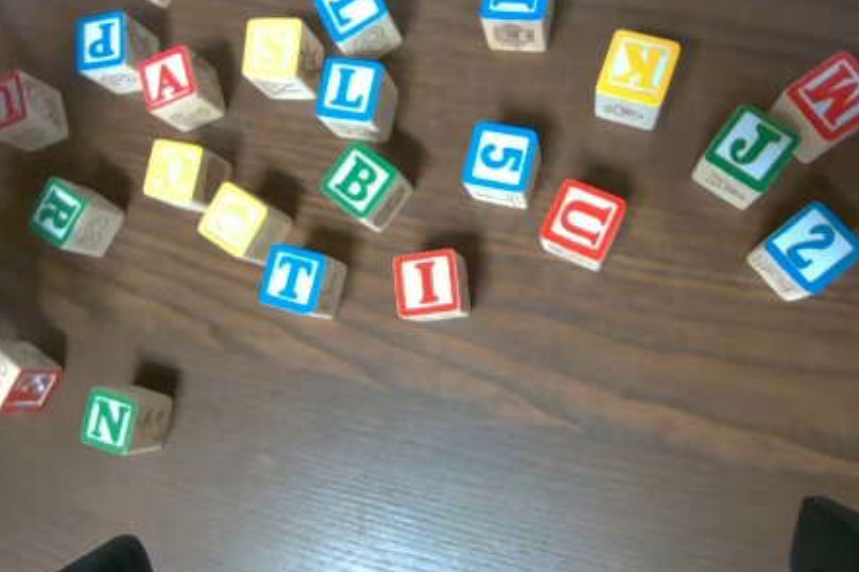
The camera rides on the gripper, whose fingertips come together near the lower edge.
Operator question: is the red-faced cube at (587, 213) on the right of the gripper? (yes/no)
yes
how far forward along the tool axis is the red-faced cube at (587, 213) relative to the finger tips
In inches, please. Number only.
8.2
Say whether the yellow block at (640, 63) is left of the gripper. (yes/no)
no
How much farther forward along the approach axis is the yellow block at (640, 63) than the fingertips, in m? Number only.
0.234
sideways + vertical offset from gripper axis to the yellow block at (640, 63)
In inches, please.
right: 3.3; up: 2.6
